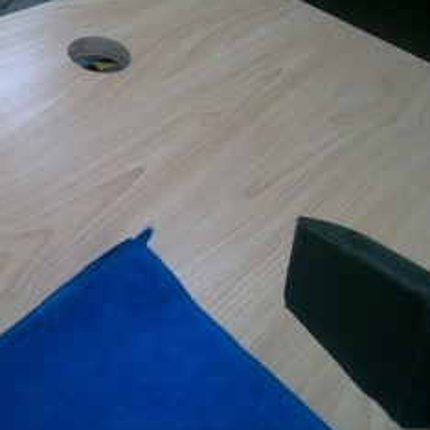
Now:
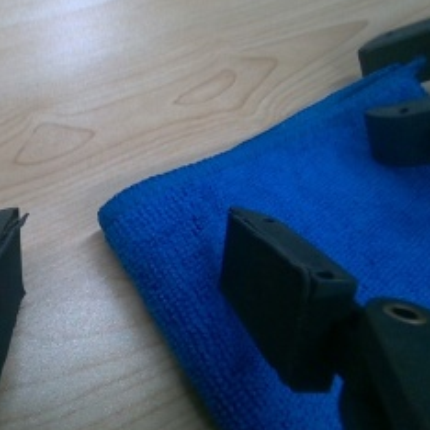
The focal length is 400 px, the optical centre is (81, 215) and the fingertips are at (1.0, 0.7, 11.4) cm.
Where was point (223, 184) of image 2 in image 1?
out of view
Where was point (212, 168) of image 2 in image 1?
out of view
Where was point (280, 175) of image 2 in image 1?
[22, 369]
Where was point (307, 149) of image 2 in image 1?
[57, 331]
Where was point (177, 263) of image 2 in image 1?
out of view
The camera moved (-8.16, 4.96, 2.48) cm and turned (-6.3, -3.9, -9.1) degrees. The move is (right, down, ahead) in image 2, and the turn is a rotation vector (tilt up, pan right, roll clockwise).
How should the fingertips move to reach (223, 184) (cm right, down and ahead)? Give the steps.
Match in image 1: out of view, so can't triangulate
Depth by eye ≈ 11.7 cm
Right of the camera = (x − centre x) × depth / focal length = (223 − 81) × 11.7 / 400 = 4.2 cm
Down from the camera = (y − centre y) × depth / focal length = (184 − 215) × 11.7 / 400 = -0.9 cm
From the fingertips = (right, down, depth) − fingertips = (4.2, -0.9, 11.7) − (1.0, 0.7, 11.4) = (3.2, -1.6, 0.3) cm
Between the fingers? maybe
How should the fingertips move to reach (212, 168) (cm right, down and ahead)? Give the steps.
Match in image 1: out of view, so can't triangulate
Depth by eye ≈ 12.1 cm
Right of the camera = (x − centre x) × depth / focal length = (212 − 81) × 12.1 / 400 = 4.0 cm
Down from the camera = (y − centre y) × depth / focal length = (168 − 215) × 12.1 / 400 = -1.4 cm
From the fingertips = (right, down, depth) − fingertips = (4.0, -1.4, 12.1) − (1.0, 0.7, 11.4) = (3.0, -2.1, 0.7) cm
Between the fingers? no
